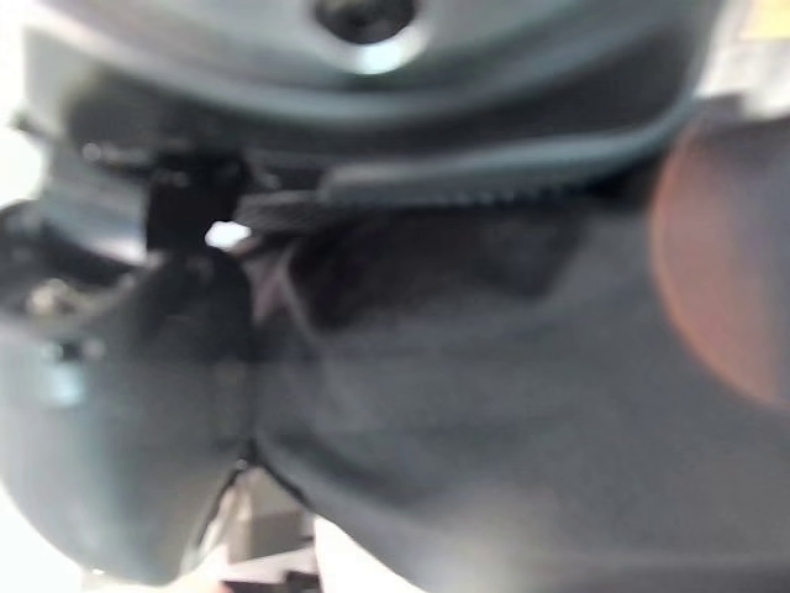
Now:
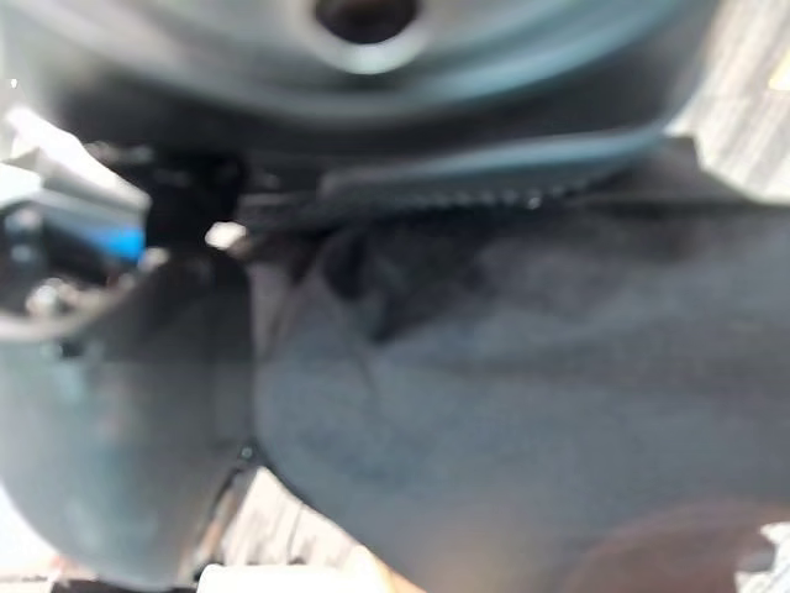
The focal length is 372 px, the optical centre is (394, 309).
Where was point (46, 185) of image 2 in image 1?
moved
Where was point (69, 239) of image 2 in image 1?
on the gripper
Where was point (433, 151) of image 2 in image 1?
on the gripper
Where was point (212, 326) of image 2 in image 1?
on the gripper
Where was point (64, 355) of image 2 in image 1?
on the gripper
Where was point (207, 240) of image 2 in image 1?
on the gripper
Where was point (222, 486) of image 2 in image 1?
on the gripper
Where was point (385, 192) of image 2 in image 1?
on the gripper
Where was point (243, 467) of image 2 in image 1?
on the gripper
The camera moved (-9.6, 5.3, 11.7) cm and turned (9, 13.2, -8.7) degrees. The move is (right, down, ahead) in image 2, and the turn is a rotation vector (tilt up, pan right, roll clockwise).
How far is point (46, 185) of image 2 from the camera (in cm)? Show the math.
In image 1: it moved, so can't triangulate
Estimated depth ~ 5.2 cm
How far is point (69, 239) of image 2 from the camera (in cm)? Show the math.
In image 1: it moves with the camera, so can't triangulate
Estimated depth ~ 5.4 cm
